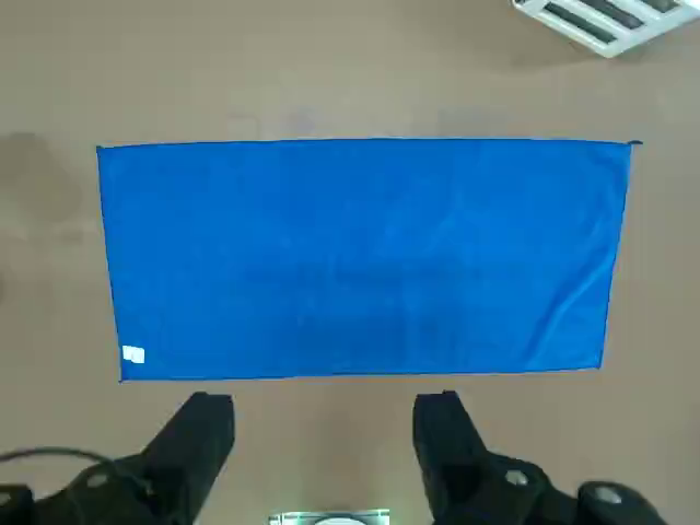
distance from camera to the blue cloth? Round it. 61 centimeters
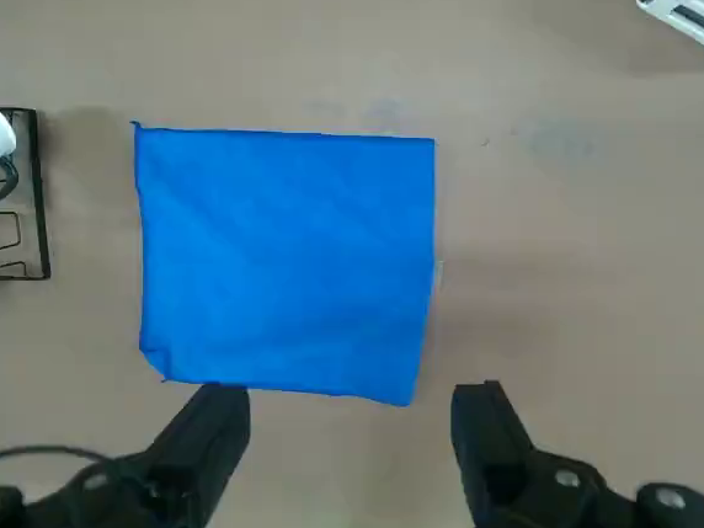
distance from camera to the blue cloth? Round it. 62 centimeters
